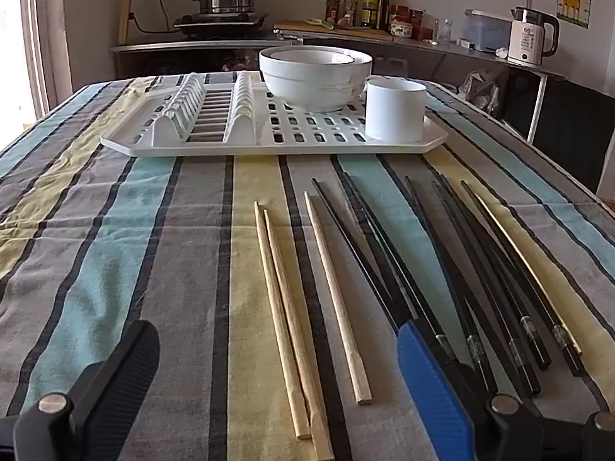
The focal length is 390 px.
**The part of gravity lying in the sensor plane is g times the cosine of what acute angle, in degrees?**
34

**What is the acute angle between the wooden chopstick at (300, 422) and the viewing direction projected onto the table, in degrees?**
15

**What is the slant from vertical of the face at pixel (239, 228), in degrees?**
90

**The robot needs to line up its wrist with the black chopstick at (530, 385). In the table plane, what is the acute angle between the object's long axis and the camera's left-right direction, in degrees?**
88

